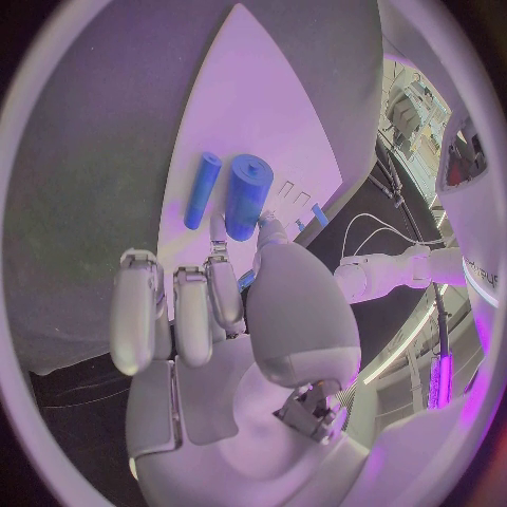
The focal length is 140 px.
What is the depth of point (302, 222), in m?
0.331
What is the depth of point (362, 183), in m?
0.544
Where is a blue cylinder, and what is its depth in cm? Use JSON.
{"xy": [210, 164], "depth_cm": 8.4}
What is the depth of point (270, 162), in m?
0.130
